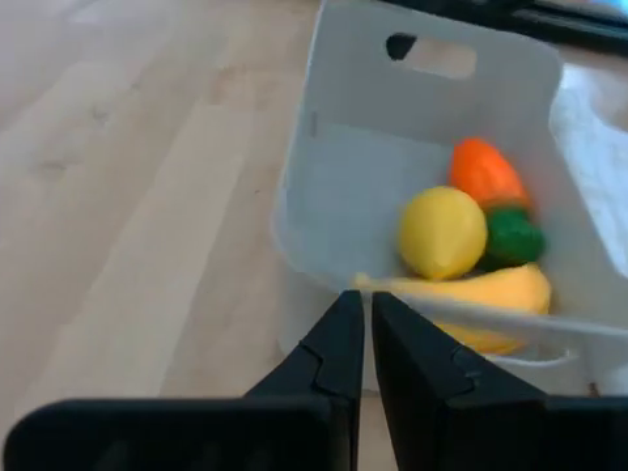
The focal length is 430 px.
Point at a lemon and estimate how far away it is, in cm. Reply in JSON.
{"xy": [442, 233], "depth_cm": 19.3}
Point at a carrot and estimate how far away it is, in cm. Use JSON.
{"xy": [483, 175], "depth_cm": 22.6}
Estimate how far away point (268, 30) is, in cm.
38.0
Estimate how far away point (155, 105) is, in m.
0.285
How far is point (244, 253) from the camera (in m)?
0.217
